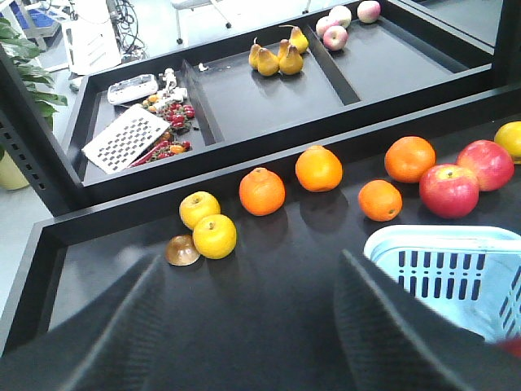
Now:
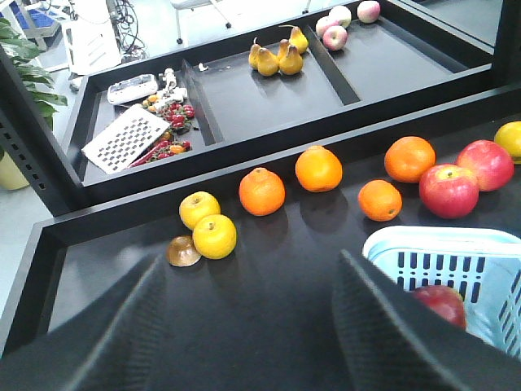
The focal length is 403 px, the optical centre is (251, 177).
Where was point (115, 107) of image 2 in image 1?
[115, 107]
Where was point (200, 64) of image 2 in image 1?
[200, 64]
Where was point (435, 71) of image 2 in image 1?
[435, 71]
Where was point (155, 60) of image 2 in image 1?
[155, 60]
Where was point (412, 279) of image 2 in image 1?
[412, 278]
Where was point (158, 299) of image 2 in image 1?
on the gripper
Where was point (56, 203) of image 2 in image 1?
[56, 203]
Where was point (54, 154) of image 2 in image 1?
[54, 154]
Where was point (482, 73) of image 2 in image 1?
[482, 73]
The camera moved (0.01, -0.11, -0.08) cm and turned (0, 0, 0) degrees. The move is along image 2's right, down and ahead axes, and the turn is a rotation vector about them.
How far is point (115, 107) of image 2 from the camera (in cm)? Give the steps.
Same point in image 1: (115, 107)
Lens distortion: small
With the camera's turn undone = (115, 107) rotated by (0, 0, 0) degrees = (115, 107)
Parallax in x = 115 − 115 = 0 px, too small to triangulate
Depth by eye ≈ 135.5 cm
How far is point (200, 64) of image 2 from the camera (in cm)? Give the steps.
Same point in image 1: (200, 64)
Lens distortion: small
With the camera's turn undone = (200, 64) rotated by (0, 0, 0) degrees = (200, 64)
Parallax in x = 200 − 200 = 0 px, too small to triangulate
Depth by eye ≈ 146.0 cm
